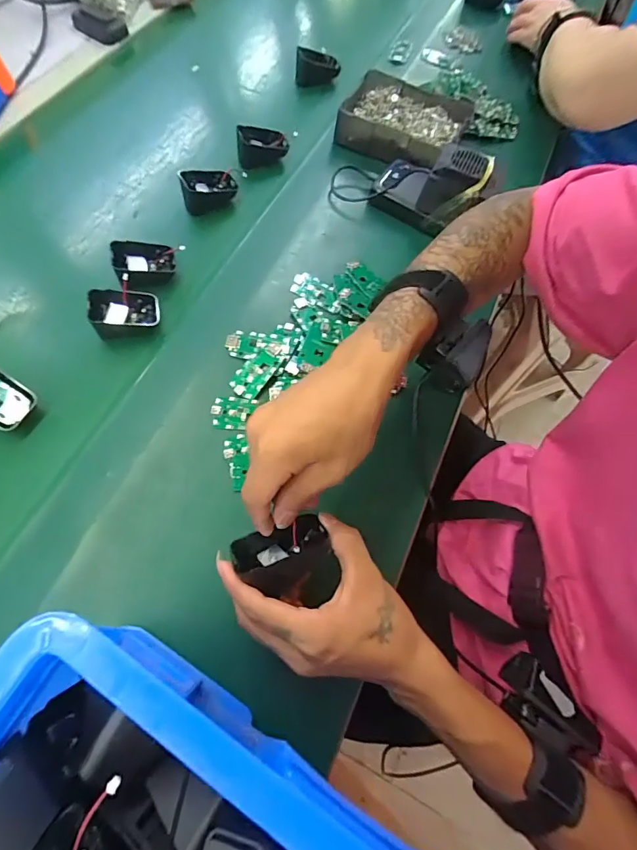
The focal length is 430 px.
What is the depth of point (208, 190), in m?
0.52
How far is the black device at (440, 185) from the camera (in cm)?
50.9
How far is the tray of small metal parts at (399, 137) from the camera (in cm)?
58.6
